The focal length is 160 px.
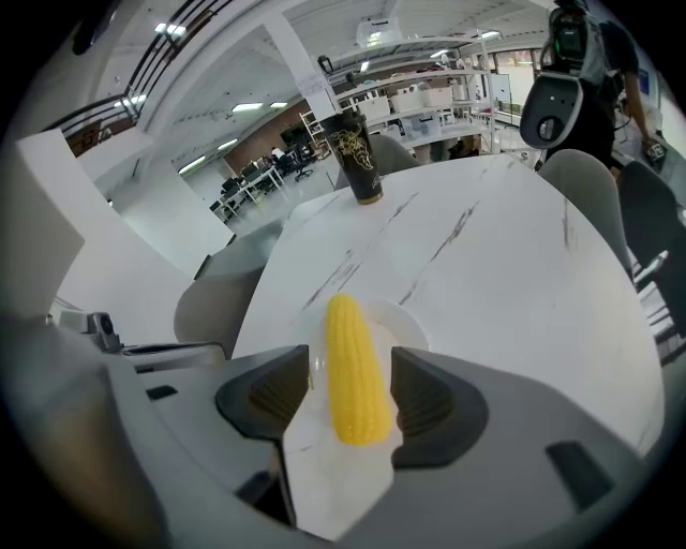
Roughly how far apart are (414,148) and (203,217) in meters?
4.52

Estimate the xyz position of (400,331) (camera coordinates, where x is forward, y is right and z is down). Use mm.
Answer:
(177, 61, 71)

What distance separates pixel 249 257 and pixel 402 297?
8.532ft

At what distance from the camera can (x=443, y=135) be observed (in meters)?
1.55

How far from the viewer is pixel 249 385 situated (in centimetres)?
4.7

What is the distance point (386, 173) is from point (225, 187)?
5.98 meters

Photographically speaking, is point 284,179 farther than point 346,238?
Yes

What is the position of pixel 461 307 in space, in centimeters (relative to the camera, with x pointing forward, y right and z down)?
(16.6, 13.4, 4.3)

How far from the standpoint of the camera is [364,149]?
263 millimetres

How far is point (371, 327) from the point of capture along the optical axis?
194 millimetres

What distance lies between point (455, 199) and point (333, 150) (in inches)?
9.98

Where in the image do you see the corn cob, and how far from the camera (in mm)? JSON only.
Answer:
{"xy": [354, 366], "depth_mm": 125}

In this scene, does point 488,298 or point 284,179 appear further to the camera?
point 284,179

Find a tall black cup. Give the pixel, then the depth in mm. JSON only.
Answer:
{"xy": [359, 156], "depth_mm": 270}

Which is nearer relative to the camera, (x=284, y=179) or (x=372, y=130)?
(x=372, y=130)

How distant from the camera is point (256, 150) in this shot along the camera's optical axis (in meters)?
4.43

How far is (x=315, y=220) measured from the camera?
40.5cm

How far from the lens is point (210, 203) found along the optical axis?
396.8 centimetres

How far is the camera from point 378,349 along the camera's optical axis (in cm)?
17.6
